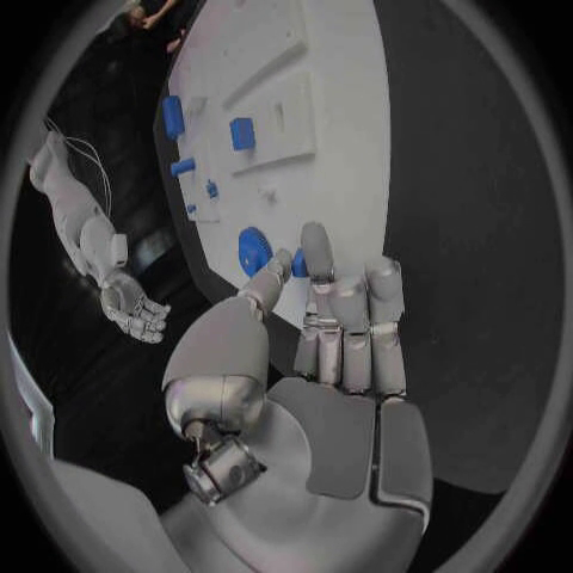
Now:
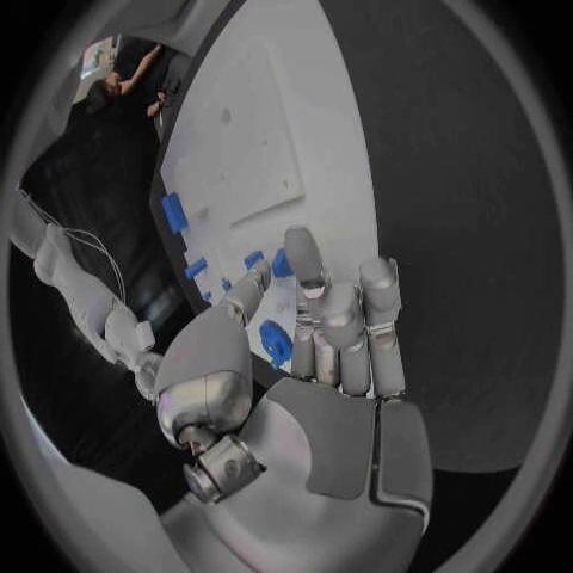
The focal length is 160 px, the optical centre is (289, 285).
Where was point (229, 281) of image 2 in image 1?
[216, 184]
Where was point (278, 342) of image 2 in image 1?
[258, 255]
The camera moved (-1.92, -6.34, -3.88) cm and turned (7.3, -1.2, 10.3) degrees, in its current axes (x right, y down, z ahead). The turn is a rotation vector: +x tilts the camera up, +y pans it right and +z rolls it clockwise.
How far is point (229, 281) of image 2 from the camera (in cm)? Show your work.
In image 1: (216, 184)
Lens distortion: too large to triangulate
Depth by eye ≈ 24.6 cm
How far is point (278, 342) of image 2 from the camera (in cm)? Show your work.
In image 1: (258, 255)
Lens distortion: too large to triangulate
Depth by eye ≈ 21.6 cm
